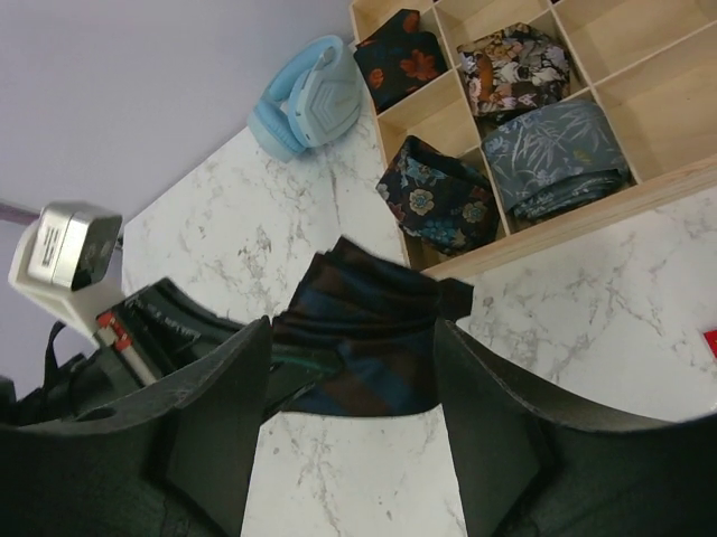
Compare point (101,253) with point (113,132): which one is closer to the camera?
Point (101,253), it seems.
How much distance separates the camera from point (100,167)?
It's 83cm away.
Guess how far point (587,396) is from the lens.
Somewhere near 38cm.
When you look at this photo, can you tell me which of the two, point (192,413) or point (67,173), is positioned farther away from the camera that took it?
That would be point (67,173).
Say the depth of point (306,129).
Depth: 58cm.
What is the Euclidean distance between point (113,132) and point (67,173)?
Roughly 15cm.
